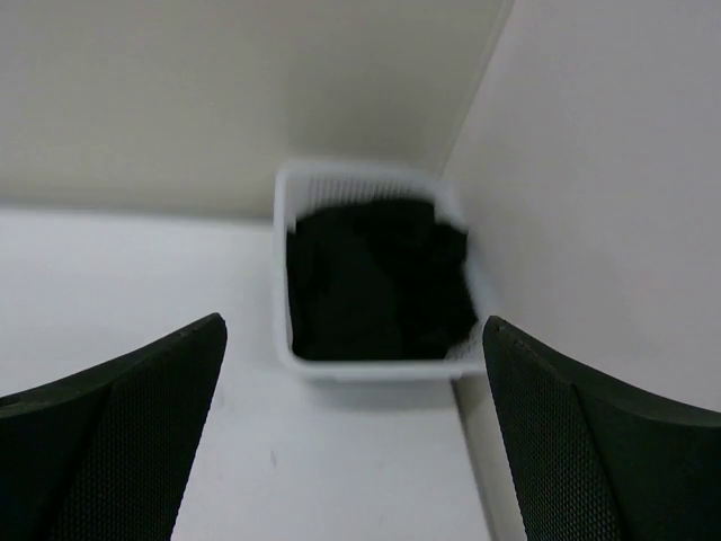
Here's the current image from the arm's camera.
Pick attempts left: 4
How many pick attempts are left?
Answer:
There are 4 pick attempts left.
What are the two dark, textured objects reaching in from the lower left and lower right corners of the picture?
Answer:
Gripper fingers
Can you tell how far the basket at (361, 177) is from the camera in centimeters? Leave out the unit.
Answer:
67.2
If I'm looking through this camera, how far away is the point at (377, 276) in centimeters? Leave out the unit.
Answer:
61.8
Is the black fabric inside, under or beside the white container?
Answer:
Inside the container
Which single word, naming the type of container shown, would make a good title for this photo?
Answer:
Basket
